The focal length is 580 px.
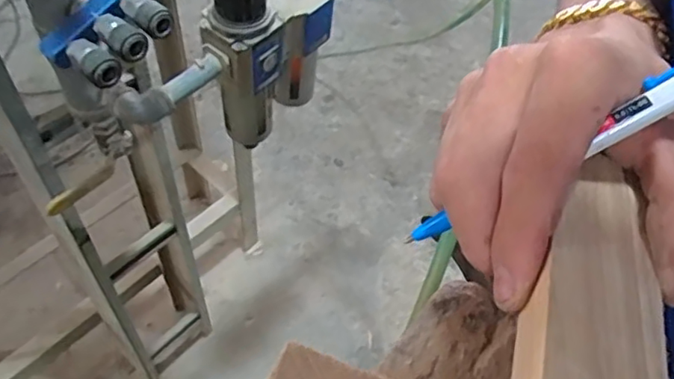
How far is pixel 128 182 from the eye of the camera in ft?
3.918

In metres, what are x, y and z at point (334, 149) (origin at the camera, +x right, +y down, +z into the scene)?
(-0.006, -0.110, 1.577)

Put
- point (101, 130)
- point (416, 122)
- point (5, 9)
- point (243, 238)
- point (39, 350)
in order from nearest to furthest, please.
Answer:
point (101, 130)
point (39, 350)
point (243, 238)
point (416, 122)
point (5, 9)

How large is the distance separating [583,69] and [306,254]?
4.095 feet

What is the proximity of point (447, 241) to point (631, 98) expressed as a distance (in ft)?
0.912

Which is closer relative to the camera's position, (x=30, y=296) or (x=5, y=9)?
(x=30, y=296)

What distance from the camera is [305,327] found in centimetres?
129.3

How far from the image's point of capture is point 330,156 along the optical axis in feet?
5.111

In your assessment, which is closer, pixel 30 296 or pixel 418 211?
pixel 30 296

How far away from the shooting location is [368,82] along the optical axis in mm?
1712

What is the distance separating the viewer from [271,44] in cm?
58.2

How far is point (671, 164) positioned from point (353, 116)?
1475 millimetres

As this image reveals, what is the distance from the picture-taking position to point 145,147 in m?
0.856

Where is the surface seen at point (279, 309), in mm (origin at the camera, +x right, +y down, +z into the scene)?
(-128, 264, 1309)

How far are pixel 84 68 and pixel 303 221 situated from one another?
1.019 m

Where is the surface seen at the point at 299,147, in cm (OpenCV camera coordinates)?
(-10.1, -11.4, 157.7)

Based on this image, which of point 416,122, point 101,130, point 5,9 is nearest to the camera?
point 101,130

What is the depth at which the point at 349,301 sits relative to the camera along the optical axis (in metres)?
1.346

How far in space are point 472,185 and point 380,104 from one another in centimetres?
151.2

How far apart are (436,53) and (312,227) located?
735 millimetres

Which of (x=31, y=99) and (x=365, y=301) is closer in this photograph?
(x=365, y=301)

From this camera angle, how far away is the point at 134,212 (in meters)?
1.330

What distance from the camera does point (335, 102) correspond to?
1.659 meters
